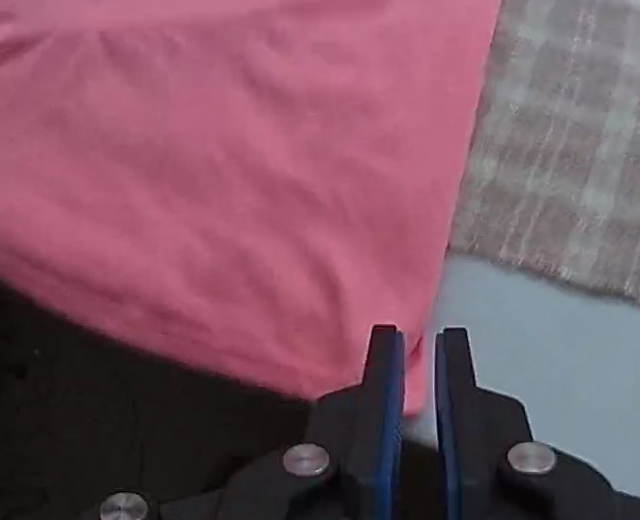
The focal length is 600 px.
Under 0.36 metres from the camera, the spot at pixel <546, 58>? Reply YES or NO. YES.
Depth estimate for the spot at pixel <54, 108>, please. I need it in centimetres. 29.7
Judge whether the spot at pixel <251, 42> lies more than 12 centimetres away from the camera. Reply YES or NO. YES.
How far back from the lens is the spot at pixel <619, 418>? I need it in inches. 7.4
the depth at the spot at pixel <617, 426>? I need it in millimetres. 186
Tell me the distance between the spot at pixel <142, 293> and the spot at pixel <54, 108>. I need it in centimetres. 12.8
